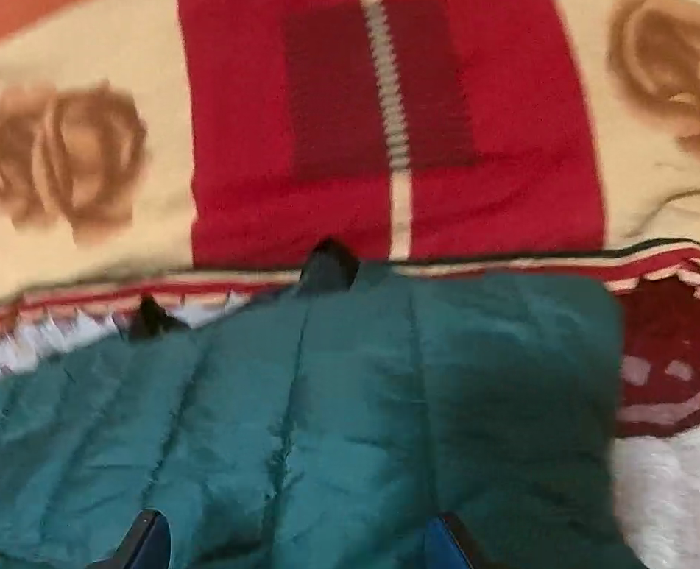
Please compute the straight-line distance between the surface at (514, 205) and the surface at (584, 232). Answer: 4.9 centimeters
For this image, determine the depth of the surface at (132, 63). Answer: 30.2 centimeters
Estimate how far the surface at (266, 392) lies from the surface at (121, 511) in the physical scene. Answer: 8.0 centimeters
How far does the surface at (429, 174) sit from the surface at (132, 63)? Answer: 24.0 centimeters
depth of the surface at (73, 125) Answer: 31.7 centimeters
